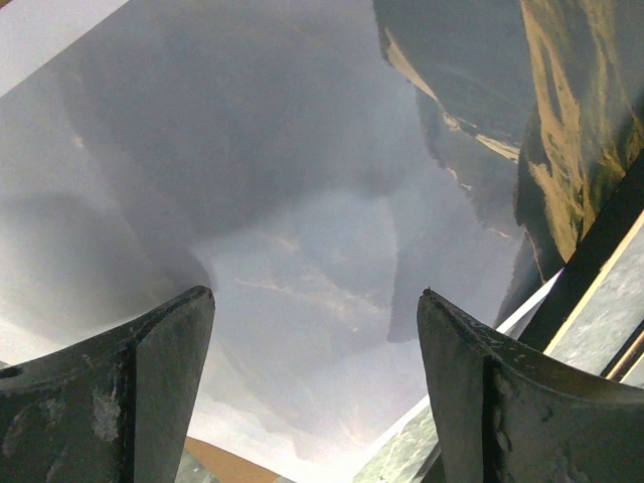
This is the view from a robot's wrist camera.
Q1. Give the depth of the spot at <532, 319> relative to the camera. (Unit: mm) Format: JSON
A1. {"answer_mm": 318}

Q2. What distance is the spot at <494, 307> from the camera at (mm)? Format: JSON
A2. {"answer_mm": 280}

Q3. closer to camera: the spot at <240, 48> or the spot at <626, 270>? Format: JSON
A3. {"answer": "spot at <240, 48>"}

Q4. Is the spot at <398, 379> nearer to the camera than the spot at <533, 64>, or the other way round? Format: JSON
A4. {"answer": "spot at <533, 64>"}

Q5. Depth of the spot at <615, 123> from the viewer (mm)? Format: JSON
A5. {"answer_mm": 237}

